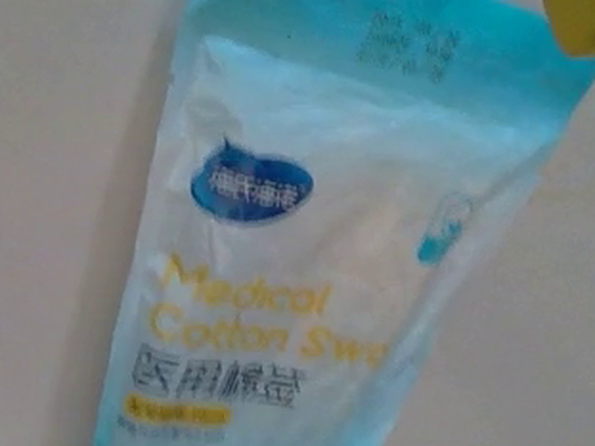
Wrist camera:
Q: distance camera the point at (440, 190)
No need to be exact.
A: 0.18 meters
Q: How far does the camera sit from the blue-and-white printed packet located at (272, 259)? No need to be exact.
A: 0.17 meters
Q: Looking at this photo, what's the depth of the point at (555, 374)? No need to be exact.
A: 0.23 meters
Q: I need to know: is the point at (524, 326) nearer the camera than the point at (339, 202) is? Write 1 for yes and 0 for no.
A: 0
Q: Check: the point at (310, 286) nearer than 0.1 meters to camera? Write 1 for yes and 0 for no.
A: 0
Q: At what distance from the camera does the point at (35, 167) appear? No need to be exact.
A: 0.15 meters
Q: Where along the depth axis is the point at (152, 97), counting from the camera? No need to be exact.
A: 0.15 meters
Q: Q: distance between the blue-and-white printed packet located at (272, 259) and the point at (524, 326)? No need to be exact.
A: 0.08 meters
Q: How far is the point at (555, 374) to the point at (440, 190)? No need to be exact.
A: 0.08 meters
